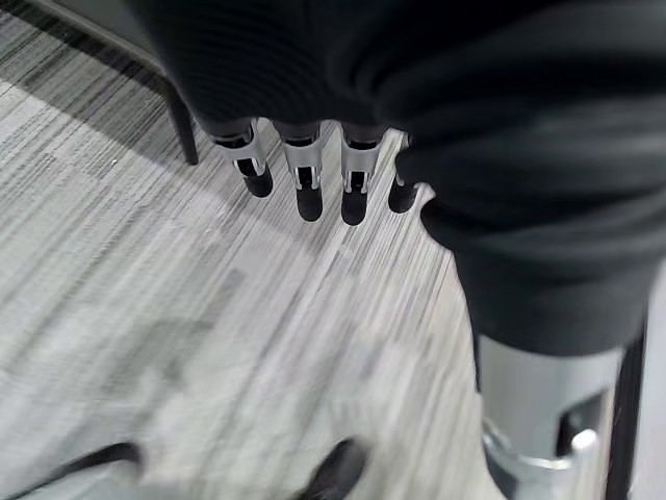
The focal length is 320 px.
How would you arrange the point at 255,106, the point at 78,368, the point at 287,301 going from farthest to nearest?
1. the point at 287,301
2. the point at 78,368
3. the point at 255,106

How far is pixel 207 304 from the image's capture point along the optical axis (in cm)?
53.2

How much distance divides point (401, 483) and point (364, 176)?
0.551m

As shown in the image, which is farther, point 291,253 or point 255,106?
point 291,253

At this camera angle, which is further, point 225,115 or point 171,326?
point 171,326

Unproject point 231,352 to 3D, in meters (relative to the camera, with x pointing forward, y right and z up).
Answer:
(0.515, -0.171, -0.131)

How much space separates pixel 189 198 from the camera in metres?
0.591

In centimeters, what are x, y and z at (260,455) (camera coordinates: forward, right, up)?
(47.6, -11.4, -27.2)

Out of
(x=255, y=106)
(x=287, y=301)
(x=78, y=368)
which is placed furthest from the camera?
(x=287, y=301)

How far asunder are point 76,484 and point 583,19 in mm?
584

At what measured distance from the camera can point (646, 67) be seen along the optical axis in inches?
1.59

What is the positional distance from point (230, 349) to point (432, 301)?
413mm

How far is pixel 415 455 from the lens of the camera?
55.1cm

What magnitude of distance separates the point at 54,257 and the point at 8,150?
215 millimetres

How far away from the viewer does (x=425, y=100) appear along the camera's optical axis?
2.12 inches

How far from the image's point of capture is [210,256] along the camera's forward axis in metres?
0.563

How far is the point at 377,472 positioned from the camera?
52.1cm

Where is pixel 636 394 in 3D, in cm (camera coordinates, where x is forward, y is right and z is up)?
(73.8, 69.1, -28.5)

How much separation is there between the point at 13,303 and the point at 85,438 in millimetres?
215

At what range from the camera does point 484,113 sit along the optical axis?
4.9cm

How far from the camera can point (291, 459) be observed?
48.7 cm

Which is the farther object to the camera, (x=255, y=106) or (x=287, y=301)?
(x=287, y=301)

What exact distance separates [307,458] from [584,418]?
19.66 inches
